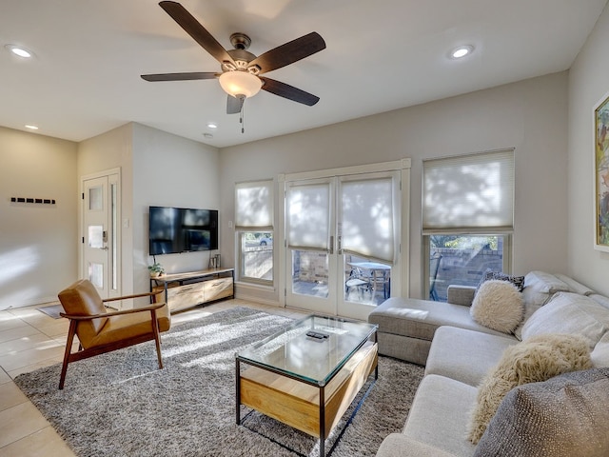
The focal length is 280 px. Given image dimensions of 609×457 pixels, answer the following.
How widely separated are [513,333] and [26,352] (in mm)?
4519

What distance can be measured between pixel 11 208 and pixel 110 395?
4034 millimetres

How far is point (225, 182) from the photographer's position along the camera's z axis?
17.0ft

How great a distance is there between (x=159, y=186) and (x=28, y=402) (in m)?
2.91

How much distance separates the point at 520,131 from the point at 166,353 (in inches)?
166

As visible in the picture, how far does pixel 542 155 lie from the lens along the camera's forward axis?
2.78m

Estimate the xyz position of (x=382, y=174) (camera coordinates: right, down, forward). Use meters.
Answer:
(1.00, -0.69, 3.64)

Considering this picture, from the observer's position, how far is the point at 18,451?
162 cm

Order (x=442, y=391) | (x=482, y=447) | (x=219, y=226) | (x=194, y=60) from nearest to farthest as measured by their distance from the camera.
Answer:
(x=482, y=447)
(x=442, y=391)
(x=194, y=60)
(x=219, y=226)

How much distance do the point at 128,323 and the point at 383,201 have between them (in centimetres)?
305

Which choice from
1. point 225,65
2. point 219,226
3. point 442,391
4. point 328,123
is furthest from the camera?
point 219,226

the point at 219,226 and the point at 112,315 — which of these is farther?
the point at 219,226

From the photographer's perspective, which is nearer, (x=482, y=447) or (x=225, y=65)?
(x=482, y=447)

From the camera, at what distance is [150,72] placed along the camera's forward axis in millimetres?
2678

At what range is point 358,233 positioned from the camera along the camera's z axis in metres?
3.80

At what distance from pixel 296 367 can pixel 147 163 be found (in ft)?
12.1

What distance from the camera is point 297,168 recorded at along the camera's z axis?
4324mm

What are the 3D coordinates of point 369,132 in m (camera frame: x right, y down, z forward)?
(0.86, -1.27, 3.74)

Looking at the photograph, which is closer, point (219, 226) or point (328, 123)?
point (328, 123)

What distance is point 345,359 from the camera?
1847 mm

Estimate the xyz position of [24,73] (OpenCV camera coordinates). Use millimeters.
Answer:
(-2677, -1477, 2693)

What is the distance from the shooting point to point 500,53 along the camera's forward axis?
2412mm

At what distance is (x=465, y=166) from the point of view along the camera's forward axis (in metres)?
3.15
